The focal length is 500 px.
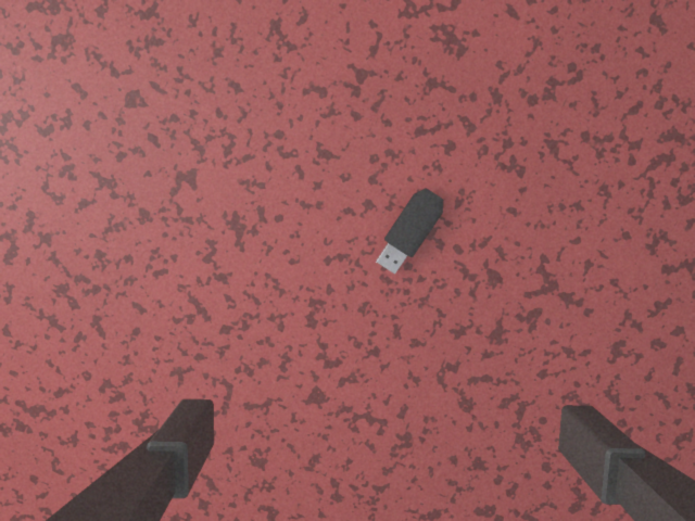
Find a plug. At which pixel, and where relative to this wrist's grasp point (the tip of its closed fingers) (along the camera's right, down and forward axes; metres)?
(411, 229), offset (0.025, -0.049, 0.157)

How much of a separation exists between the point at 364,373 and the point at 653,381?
6.35 inches

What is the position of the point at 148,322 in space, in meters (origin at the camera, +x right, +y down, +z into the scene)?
(-0.111, 0.035, 0.277)

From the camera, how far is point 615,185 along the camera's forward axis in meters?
0.261

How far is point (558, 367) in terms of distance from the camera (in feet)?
0.912

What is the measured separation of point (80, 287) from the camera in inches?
10.80

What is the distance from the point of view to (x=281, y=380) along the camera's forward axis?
0.924 feet

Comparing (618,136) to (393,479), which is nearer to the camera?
(618,136)

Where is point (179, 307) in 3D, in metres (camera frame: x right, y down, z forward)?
(-0.093, 0.026, 0.275)

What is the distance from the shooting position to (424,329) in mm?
276

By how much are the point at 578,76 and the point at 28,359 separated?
0.333 m

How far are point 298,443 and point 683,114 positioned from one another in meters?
0.271

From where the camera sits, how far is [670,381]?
0.279 meters

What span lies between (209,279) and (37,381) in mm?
117

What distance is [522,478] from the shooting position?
29.0 cm

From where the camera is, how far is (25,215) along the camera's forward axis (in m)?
0.268
